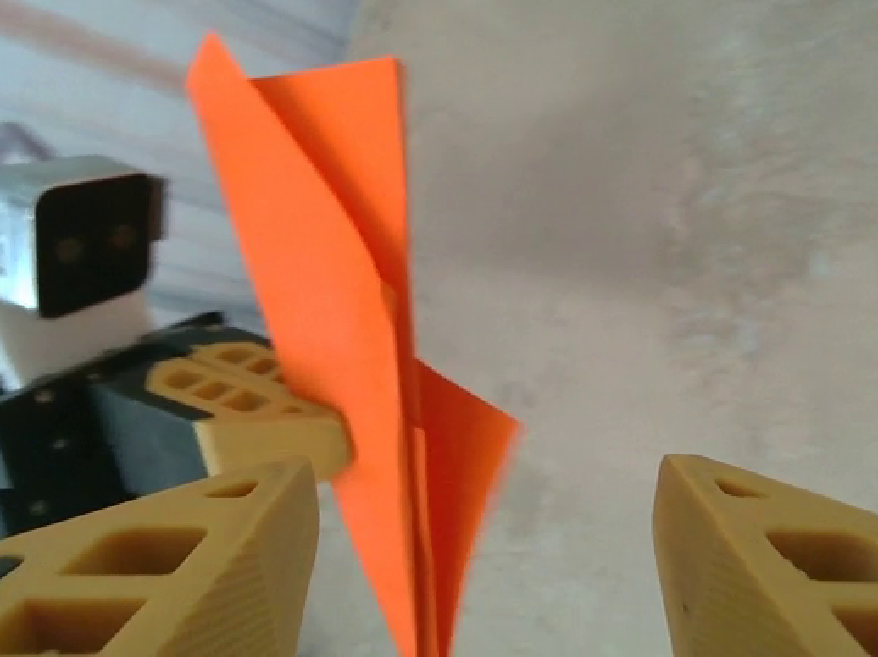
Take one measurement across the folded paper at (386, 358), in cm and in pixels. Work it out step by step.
Physical size ≈ 15.8 cm
Edges: (293, 74), (462, 589)
Size in pixels = √((462 − 293)² + (589 − 74)²) = 542 px
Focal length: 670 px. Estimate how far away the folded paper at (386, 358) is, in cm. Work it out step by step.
Distance from the camera = focal length × physical size ÷ size in pixels = 670 × 15.8 ÷ 542 = 19.5 cm
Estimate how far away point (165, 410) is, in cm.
18.2
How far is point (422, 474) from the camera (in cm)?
18.7
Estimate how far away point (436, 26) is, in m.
0.590
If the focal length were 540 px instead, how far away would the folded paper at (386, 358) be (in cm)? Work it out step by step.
Distance from the camera = focal length × physical size ÷ size in pixels = 540 × 15.8 ÷ 542 = 15.7 cm
